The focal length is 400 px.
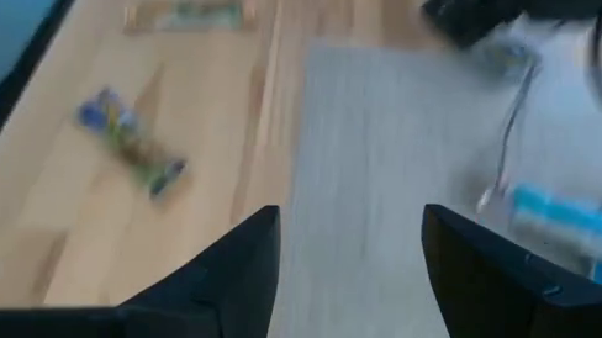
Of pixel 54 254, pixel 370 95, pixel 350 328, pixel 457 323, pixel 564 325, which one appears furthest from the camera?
pixel 370 95

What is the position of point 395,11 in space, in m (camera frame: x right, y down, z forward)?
(0.110, -0.183, 0.454)

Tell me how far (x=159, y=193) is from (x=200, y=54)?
159 mm

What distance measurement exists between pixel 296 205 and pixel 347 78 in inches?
5.87

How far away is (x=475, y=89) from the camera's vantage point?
1.307ft

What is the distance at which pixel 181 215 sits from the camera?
32.9 centimetres

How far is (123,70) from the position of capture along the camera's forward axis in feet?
1.318

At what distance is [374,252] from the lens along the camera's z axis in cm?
31.6

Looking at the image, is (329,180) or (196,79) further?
(196,79)

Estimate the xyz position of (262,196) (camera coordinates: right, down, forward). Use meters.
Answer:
(-0.032, 0.023, 0.338)

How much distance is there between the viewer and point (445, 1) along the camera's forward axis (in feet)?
1.043

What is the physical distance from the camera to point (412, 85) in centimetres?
40.0

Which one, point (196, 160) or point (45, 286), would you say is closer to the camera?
point (45, 286)

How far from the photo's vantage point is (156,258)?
0.312m

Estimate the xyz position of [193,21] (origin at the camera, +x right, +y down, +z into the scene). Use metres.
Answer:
(-0.119, -0.163, 0.438)

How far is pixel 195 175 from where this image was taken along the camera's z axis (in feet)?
1.135

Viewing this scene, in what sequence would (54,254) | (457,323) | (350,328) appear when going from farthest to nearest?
(54,254) → (350,328) → (457,323)

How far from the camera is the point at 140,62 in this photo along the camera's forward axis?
0.408 meters

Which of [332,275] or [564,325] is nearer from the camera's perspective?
[564,325]

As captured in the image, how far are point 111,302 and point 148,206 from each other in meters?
0.076

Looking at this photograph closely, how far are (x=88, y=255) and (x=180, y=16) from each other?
10.67 inches

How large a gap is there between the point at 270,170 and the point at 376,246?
10.9cm

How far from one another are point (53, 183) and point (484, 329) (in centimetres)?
36.0
